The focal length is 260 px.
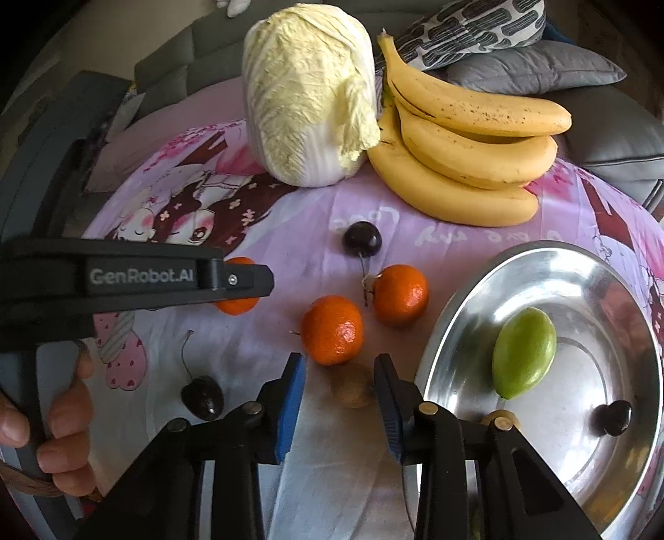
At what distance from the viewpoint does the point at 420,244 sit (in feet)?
0.607

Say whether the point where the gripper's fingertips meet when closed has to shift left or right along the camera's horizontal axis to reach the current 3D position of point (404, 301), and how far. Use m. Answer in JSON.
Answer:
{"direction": "right", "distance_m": 0.037}

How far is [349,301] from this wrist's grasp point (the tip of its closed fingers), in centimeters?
3.5

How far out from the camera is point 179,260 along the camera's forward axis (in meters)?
0.067

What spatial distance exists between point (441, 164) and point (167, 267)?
0.608ft

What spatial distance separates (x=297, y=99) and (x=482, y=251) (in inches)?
6.87

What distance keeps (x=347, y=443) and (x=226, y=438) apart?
8.7 cm

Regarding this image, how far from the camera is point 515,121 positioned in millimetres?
127

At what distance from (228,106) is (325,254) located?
0.658 m

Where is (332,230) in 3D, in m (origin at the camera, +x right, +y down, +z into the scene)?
(-0.004, -0.050, 0.200)

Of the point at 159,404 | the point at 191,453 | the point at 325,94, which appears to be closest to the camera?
the point at 191,453

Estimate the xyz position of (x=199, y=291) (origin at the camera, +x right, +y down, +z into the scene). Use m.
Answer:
(-0.044, 0.000, 0.073)

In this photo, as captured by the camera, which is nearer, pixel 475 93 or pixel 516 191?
pixel 475 93

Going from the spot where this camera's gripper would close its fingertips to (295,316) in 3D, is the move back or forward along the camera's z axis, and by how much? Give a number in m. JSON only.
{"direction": "forward", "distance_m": 0.042}

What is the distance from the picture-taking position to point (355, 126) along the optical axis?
134mm

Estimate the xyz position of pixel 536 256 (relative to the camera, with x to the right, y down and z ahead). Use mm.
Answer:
(135, -25, 132)

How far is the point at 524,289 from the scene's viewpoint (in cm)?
14.2

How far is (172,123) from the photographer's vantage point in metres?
0.620

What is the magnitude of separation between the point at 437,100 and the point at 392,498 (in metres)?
0.260

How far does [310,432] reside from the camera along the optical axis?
0.134 meters

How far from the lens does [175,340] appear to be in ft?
0.582

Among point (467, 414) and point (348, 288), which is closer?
point (467, 414)

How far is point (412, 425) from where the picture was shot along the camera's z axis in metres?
0.075

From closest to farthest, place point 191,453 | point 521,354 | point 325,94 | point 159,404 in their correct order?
point 191,453
point 521,354
point 325,94
point 159,404

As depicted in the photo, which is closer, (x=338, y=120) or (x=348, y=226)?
(x=338, y=120)

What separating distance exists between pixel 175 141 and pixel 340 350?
56.3 centimetres

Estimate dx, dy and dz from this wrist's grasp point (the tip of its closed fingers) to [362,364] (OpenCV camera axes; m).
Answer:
(0.014, 0.006, 0.017)
